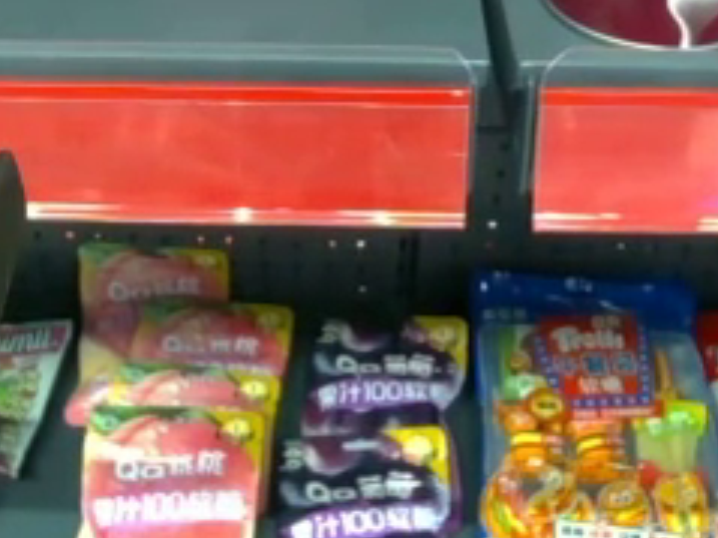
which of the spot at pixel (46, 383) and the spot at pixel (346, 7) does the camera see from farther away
The spot at pixel (46, 383).
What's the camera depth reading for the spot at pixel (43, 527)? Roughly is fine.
Approximately 61 cm.
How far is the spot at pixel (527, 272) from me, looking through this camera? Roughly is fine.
Approximately 72 cm.
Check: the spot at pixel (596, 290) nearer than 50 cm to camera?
No.
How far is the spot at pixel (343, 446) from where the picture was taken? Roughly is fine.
Approximately 64 cm.
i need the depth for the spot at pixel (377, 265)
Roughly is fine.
Approximately 71 cm.
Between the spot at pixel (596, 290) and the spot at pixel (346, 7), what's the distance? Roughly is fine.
Approximately 45 cm.
